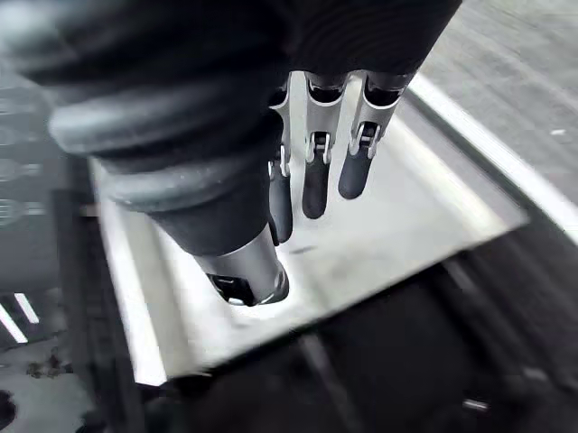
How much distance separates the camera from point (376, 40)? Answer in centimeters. It's 6.2 cm away.
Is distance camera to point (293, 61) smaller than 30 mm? Nope
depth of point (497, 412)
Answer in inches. About 5.2 in.
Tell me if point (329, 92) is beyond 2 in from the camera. Yep
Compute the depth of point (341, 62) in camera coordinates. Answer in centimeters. 6.8 cm from the camera.
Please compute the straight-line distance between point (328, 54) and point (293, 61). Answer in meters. I'd say 0.010 m.
